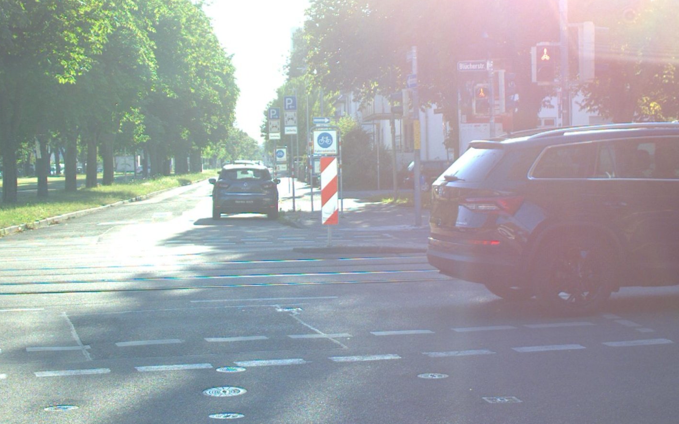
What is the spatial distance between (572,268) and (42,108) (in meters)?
54.3

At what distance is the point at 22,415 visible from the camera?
391 inches

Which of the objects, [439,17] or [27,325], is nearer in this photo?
[27,325]

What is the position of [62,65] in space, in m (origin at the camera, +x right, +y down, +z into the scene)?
(-8.82, -4.63, 52.25)

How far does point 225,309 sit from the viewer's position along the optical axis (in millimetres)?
15639

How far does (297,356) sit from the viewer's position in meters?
12.3

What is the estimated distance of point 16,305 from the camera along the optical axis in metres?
16.4

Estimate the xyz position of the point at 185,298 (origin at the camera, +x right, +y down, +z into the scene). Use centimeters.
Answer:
(-156, 87, 1658)

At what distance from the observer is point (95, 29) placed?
54.1 metres

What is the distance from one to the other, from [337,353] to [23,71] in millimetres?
47266

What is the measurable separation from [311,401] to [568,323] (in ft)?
14.5

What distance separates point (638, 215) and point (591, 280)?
0.70 m

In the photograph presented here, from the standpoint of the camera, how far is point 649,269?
47.1 feet

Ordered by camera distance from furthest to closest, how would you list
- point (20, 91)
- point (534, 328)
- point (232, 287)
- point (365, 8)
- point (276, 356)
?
point (20, 91) > point (365, 8) > point (232, 287) > point (534, 328) > point (276, 356)

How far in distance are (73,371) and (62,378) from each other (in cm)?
34

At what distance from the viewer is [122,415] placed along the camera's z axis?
982 cm

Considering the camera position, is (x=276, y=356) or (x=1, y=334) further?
(x=1, y=334)

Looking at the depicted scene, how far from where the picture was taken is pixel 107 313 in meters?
15.5

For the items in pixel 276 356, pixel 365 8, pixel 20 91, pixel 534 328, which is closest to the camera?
pixel 276 356

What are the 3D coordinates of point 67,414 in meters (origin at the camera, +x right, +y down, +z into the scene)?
(-1.64, 1.21, 9.87)

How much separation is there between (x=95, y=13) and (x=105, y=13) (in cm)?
48

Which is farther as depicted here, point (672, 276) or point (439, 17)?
point (439, 17)

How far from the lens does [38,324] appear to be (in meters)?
14.7
